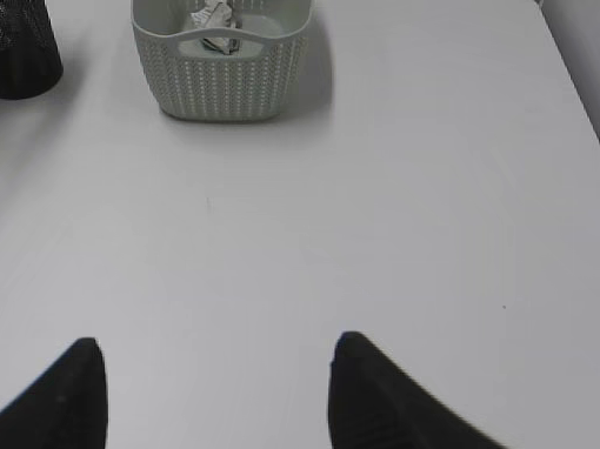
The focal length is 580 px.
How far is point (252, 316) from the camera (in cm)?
39.1
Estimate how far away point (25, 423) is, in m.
0.084
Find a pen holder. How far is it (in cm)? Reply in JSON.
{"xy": [7, 34], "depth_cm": 49.5}
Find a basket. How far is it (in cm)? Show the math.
Location: (201, 85)
Edges: (141, 60), (302, 60)
Span in pixels = 302 - 141 = 161 px
Actual span ~ 13.0 cm
Depth = focal length * actual span / span in pixels = 580 * 13.0 / 161 = 46.8 cm
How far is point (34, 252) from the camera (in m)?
0.427
